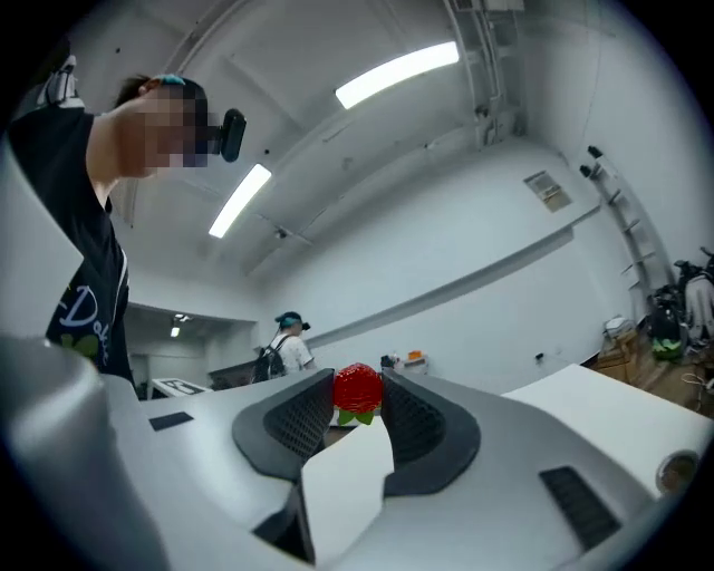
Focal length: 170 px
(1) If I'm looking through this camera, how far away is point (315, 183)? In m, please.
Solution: About 2.15 m
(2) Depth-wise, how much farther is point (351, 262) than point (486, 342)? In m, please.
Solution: About 0.93 m
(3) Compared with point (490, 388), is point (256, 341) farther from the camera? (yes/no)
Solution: Yes
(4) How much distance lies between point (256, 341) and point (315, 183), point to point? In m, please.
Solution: About 2.94 m
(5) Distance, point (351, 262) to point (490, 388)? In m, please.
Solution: About 2.26 m
